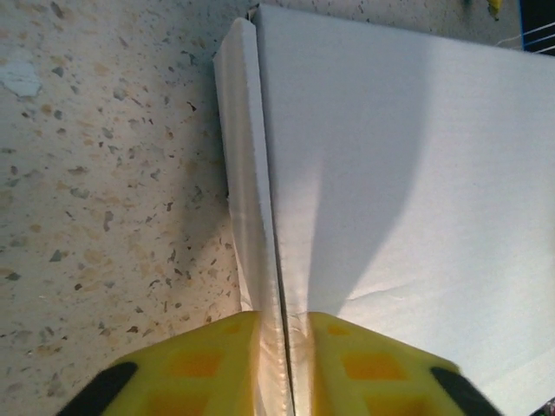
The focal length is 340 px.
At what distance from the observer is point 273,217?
0.097 metres

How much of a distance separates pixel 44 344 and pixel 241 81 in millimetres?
81

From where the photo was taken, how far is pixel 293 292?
0.321ft

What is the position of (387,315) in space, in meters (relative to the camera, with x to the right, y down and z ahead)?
(0.040, 0.039, 0.121)

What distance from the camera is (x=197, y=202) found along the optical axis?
0.341 ft

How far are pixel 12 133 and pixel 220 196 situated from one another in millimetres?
56

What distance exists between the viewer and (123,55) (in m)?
0.091

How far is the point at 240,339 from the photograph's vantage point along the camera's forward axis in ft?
0.240

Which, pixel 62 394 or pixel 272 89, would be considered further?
pixel 272 89

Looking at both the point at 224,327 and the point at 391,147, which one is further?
the point at 391,147

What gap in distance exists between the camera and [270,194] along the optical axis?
0.317ft

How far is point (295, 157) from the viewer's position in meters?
0.100

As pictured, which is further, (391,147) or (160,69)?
(391,147)

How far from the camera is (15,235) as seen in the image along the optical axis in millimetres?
72

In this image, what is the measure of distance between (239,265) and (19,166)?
0.208ft

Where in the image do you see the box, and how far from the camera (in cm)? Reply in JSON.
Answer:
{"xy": [408, 173], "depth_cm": 12.9}

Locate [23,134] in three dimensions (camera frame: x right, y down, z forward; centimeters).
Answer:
(-5.6, -1.6, 7.4)
